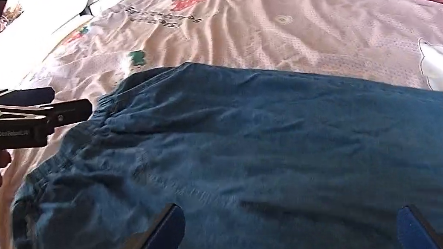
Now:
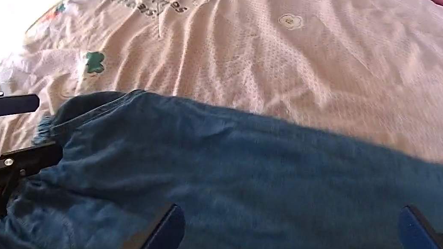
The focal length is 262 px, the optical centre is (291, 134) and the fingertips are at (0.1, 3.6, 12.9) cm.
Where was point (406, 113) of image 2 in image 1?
[373, 61]
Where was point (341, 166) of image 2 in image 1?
[332, 88]
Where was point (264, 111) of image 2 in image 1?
[275, 69]
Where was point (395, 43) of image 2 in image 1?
[361, 23]
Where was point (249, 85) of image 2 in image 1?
[262, 57]
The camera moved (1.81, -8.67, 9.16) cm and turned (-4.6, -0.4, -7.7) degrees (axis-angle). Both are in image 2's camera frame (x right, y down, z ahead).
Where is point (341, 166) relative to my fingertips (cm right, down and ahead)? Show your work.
In image 1: (332, 88)
Lens distortion: small
Corrected for the turn = (332, 88) rotated by (4.6, 0.4, 7.7) degrees = (342, 72)
Parallax in y = 72 − 166 = -94 px
Pixels from centre = 72 − 134 = -62 px
Depth = (focal length × move down − pixels from centre × move ahead) / parallax = (262 × (-8.67) − (-62) × 9.16) / (-94) = (-2271.54 − (-567.92)) / (-94) = -1703.62 / (-94) = 18.1 cm
Right of the camera = (x − centre x) × depth / focal length = (341 − 291) × 18.1 / 262 = 3.5 cm
Down from the camera = (y − centre y) × depth / focal length = (166 − 134) × 18.1 / 262 = 2.2 cm
Offset = (right, down, depth) − fingertips = (3.5, 2.2, 18.1) − (0.1, 3.6, 12.9) = (3.4, -1.4, 5.2) cm
Between the fingers? no
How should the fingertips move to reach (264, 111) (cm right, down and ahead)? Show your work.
In image 1: (275, 69)
Lens distortion: small
Corrected for the turn = (275, 69) rotated by (4.6, 0.4, 7.7) degrees = (287, 45)
Parallax in y = 45 − 111 = -66 px
Pixels from centre = 45 − 134 = -89 px
Depth = (focal length × move down − pixels from centre × move ahead) / parallax = (262 × (-8.67) − (-89) × 9.16) / (-66) = (-2271.54 − (-815.24)) / (-66) = -1456.3 / (-66) = 22.1 cm
Right of the camera = (x − centre x) × depth / focal length = (264 − 291) × 22.1 / 262 = -2.3 cm
Down from the camera = (y − centre y) × depth / focal length = (111 − 134) × 22.1 / 262 = -1.9 cm
Offset = (right, down, depth) − fingertips = (-2.3, -1.9, 22.1) − (0.1, 3.6, 12.9) = (-2.4, -5.5, 9.2) cm
Between the fingers? no
